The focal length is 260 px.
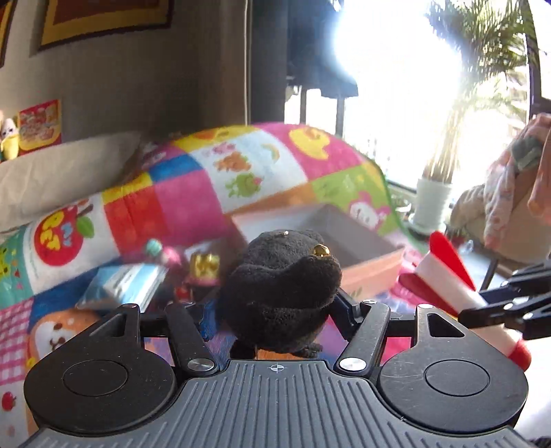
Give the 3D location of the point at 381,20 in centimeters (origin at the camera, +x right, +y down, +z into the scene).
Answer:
(97.0, -189.7, 163.8)

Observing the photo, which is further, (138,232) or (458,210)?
(458,210)

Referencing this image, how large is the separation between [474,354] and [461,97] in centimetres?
198.1

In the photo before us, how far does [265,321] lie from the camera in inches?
4.90

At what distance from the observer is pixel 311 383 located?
0.06 metres

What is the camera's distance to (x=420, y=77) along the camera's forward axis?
5.384ft

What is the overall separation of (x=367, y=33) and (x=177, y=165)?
2.41m

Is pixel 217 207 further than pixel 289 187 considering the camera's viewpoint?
No

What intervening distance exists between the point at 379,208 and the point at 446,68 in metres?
1.75

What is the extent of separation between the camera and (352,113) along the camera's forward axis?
252.9cm

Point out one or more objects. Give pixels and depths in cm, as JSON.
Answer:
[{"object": "pink-and-teal toy", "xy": [161, 249], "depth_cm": 35.1}, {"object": "blue-and-white packet", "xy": [124, 282], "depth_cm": 28.7}, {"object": "small gold figurine", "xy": [204, 267], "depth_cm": 33.2}, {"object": "white pot", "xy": [432, 203], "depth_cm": 156.7}]

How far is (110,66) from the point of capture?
0.82m

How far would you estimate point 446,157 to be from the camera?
4.928ft

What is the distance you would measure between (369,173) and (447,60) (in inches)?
66.51

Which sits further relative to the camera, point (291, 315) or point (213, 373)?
point (291, 315)

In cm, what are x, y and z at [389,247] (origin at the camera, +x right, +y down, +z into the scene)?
(16.9, 3.0, 35.7)

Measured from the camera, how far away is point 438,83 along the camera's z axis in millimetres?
1497

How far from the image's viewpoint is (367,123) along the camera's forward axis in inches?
95.47
